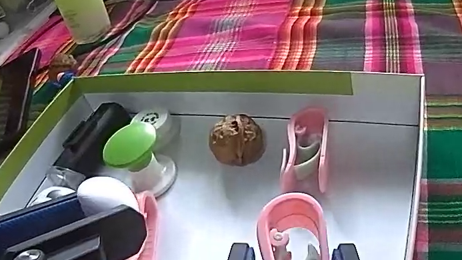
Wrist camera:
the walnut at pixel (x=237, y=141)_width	29 millimetres
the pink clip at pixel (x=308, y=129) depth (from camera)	210 millimetres
